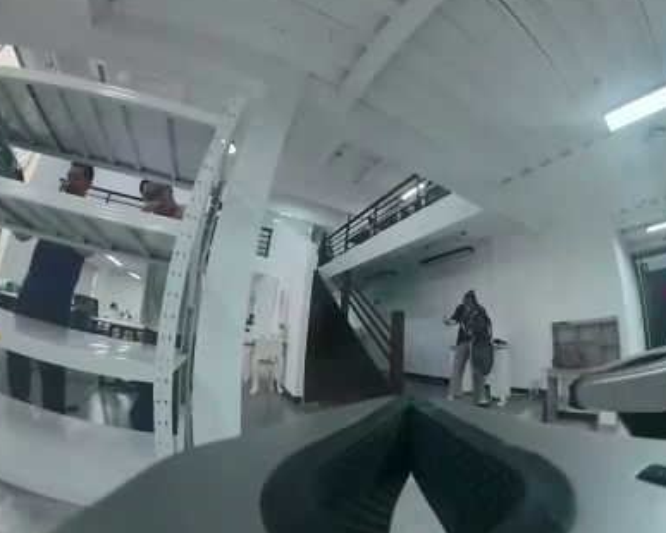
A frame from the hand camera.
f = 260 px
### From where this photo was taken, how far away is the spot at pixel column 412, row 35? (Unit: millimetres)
1241 millimetres.

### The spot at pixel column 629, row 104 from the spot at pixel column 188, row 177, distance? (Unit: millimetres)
2631 millimetres.

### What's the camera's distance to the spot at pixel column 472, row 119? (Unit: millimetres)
1757 millimetres.

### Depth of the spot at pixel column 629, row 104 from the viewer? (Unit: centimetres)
72.7 centimetres.

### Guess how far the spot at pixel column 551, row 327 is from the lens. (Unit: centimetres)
256.8 centimetres.

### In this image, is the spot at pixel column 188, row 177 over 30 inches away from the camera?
Yes.

